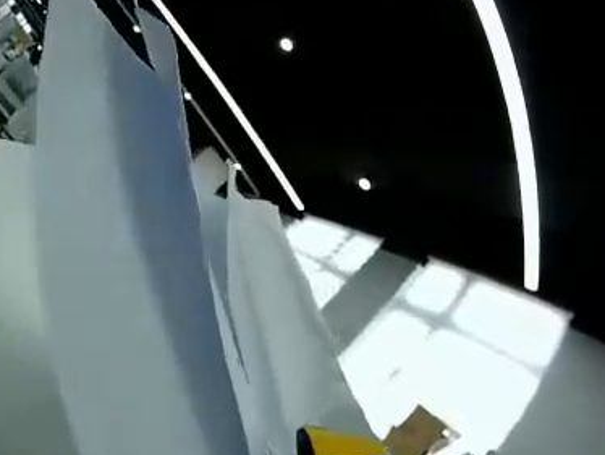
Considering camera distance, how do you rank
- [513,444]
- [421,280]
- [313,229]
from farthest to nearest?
[313,229] > [421,280] > [513,444]

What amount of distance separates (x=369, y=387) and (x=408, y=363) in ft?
1.339

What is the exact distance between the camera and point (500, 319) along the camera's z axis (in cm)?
259.1

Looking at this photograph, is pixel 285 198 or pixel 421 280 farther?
pixel 285 198

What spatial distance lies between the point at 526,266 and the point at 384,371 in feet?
5.039

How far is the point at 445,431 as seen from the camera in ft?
4.829

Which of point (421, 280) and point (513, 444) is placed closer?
point (513, 444)

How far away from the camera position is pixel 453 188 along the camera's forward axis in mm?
2964

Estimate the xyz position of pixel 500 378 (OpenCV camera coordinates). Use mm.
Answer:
(1625, 1131, 2196)

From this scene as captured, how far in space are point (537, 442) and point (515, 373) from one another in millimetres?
634

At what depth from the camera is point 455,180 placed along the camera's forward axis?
9.451 ft

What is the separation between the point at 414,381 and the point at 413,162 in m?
2.006

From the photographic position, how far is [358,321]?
11.089ft

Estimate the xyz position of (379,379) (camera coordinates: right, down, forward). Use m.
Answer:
(0.709, 1.325, 2.758)

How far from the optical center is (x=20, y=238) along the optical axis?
0.239m

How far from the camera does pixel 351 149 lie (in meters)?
3.706

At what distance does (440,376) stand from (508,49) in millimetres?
2443

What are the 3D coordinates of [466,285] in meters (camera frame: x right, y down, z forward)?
(1.634, 0.528, 3.057)

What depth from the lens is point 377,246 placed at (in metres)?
4.099

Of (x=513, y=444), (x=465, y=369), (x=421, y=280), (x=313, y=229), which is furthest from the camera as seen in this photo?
(x=313, y=229)

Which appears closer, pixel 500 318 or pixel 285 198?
pixel 500 318

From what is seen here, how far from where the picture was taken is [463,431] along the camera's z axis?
2.025 meters

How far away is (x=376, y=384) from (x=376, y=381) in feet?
0.111
